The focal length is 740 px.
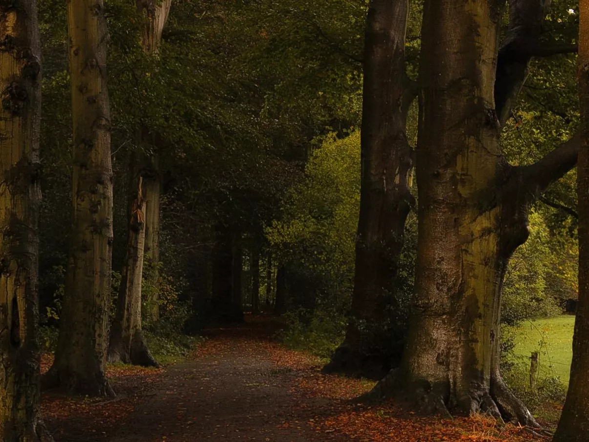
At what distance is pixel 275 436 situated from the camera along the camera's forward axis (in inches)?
331

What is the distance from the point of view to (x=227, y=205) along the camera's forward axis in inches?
1314

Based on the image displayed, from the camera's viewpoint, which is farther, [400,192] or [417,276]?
[400,192]

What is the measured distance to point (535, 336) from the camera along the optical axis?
1392 inches

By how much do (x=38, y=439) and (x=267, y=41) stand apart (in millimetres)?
13935

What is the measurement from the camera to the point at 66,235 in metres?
22.9

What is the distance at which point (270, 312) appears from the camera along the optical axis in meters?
54.4

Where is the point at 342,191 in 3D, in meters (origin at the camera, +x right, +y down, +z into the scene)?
(1.93, -1.18, 30.02)

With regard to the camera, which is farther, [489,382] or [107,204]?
[107,204]

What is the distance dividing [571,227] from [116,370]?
12733 millimetres

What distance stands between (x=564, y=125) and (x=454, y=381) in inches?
455

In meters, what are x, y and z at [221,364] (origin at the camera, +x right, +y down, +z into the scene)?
(-1.95, 3.87, 19.90)

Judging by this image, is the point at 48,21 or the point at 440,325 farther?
the point at 48,21

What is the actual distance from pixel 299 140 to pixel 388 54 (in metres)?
17.0

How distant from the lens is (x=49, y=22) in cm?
1671

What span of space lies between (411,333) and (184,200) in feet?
78.3

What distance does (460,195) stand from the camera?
9524 mm

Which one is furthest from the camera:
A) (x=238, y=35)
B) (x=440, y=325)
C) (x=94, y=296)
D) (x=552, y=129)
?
(x=238, y=35)

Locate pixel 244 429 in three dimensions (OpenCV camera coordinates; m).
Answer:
(-0.60, 2.52, 8.97)

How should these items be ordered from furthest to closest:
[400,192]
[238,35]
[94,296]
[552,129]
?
[238,35]
[552,129]
[400,192]
[94,296]

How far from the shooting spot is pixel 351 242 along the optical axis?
2793cm

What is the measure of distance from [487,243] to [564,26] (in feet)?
27.2

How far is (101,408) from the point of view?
36.4ft
